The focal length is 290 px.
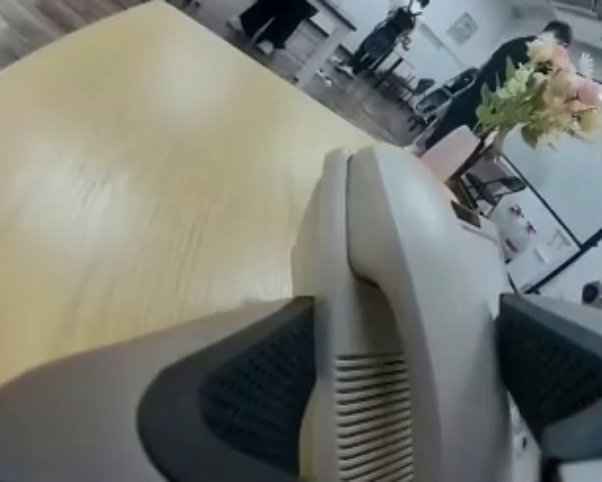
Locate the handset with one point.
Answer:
(399, 386)

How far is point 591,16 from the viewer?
1.757 m

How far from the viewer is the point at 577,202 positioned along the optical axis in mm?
1196

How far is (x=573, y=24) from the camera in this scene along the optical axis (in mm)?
2198

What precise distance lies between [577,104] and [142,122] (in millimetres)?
498

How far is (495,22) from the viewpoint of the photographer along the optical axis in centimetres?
383.5

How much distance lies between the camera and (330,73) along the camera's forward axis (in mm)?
3486

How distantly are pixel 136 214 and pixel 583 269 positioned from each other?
3540 millimetres

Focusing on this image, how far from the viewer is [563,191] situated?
4.262 feet

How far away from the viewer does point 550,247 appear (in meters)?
2.433

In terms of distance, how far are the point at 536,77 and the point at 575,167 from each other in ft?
5.512

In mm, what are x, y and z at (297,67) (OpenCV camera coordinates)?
(-138, -1803, 2867)

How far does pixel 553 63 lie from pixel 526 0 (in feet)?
20.130

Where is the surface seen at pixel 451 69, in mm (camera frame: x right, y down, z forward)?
(2887, -3414, 4704)

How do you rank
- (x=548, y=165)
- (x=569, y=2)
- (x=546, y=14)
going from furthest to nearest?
1. (x=546, y=14)
2. (x=569, y=2)
3. (x=548, y=165)

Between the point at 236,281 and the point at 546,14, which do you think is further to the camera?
the point at 546,14

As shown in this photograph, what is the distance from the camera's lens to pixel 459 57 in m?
4.573

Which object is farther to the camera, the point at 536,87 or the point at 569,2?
the point at 569,2
